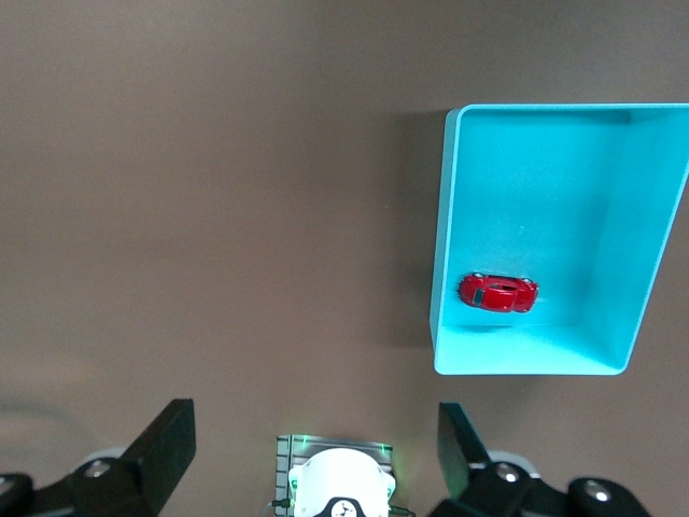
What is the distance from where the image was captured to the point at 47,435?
688 millimetres

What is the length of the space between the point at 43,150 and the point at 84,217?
9.3 centimetres

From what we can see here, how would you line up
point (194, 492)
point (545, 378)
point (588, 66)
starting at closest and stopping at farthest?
point (588, 66)
point (545, 378)
point (194, 492)

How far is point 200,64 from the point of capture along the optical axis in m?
0.48

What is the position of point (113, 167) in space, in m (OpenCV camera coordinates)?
(-0.298, -0.118, 0.527)

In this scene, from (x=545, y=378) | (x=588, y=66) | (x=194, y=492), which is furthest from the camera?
(x=194, y=492)

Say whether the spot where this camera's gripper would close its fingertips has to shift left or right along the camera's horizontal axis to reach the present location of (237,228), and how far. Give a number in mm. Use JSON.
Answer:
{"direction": "left", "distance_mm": 135}

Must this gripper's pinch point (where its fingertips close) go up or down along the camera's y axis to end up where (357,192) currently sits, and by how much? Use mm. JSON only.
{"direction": "up", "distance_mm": 146}

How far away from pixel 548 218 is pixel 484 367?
216 mm

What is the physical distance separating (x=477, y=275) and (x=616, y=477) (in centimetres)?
46.4

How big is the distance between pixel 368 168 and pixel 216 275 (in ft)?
0.83

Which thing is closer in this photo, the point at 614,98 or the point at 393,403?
the point at 614,98

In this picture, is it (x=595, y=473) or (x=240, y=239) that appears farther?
(x=595, y=473)

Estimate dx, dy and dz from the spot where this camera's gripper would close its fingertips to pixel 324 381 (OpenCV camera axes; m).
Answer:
(-0.024, 0.128, 0.479)

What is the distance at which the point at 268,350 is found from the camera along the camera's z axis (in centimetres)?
62.1

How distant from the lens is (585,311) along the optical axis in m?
0.60

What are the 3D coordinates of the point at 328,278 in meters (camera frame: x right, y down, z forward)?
(-0.025, 0.025, 0.577)

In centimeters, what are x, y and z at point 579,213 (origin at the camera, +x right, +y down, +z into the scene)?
(30.9, -6.2, 54.9)

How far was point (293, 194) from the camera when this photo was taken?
535 mm

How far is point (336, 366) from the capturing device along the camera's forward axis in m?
0.63

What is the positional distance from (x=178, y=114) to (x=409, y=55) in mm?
284

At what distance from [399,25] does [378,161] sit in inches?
5.97

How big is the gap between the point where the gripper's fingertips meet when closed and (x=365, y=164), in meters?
0.40

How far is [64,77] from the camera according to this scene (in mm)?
489

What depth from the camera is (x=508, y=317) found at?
0.61m

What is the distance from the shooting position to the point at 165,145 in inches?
20.33

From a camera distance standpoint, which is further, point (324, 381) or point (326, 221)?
point (324, 381)
